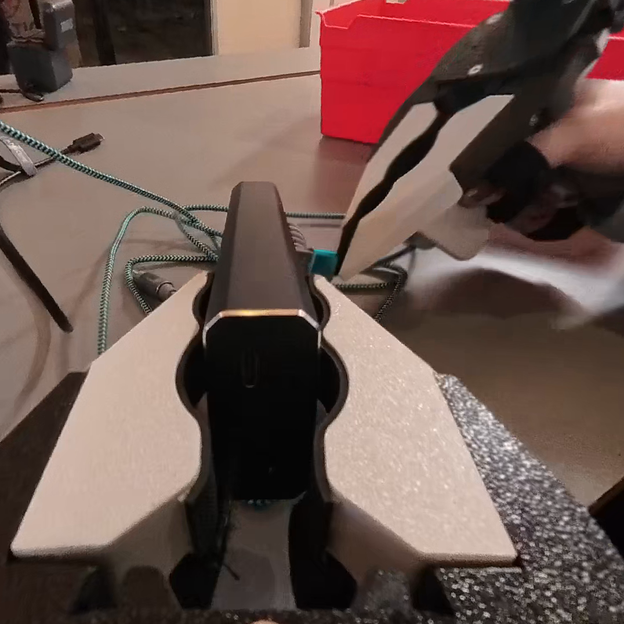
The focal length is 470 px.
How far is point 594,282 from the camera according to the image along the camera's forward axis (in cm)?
29.9

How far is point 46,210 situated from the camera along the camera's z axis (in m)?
0.312

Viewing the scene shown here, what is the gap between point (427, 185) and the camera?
0.210 meters

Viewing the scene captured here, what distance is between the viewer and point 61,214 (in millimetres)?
309

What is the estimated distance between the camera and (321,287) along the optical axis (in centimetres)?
12.6

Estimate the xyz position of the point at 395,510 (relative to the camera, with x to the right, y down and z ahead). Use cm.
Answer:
(1.2, 2.9, 6.9)

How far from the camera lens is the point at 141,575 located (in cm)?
5.6

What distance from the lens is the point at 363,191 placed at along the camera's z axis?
241 mm

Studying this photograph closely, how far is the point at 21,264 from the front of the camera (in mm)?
225

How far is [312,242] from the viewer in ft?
1.012
